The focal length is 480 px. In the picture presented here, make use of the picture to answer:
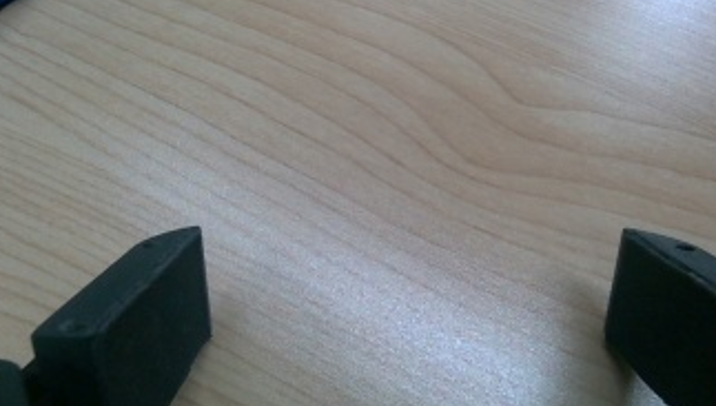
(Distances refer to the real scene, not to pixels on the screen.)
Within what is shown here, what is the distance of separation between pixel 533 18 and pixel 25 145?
5.77 inches

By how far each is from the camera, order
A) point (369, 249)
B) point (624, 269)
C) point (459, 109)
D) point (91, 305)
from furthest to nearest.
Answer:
point (459, 109), point (369, 249), point (624, 269), point (91, 305)

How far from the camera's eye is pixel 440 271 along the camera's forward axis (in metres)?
0.106

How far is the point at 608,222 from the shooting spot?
11.2cm

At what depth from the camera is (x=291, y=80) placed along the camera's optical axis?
13.5cm

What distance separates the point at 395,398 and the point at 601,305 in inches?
1.92

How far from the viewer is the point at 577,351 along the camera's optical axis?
0.318 ft

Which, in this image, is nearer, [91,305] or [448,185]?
[91,305]

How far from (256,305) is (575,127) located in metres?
0.092

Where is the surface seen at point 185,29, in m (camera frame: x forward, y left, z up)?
(0.146, 0.052, 0.052)

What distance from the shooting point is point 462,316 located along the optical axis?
101 millimetres

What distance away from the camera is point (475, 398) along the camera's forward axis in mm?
93

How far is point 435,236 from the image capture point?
0.111 metres

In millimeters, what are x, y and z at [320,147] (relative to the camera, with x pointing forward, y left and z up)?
(124, 10, 14)

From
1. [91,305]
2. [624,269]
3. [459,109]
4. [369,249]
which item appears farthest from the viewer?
[459,109]

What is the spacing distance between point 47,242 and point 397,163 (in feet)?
0.277

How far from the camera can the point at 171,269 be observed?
2.88 inches

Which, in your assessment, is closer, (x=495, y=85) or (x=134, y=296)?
(x=134, y=296)

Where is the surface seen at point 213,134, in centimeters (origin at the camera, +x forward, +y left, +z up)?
(12.6, 3.7, 1.8)

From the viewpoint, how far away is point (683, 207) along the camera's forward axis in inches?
4.46

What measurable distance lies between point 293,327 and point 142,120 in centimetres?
7.1

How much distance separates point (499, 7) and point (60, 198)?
0.440 ft
